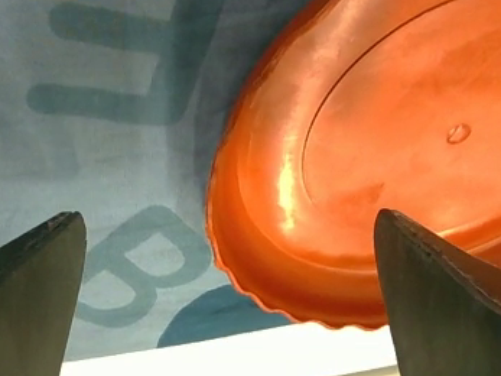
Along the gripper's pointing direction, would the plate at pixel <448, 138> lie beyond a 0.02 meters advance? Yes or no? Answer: Yes.
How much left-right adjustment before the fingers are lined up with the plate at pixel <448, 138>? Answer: Right by 73 millimeters.
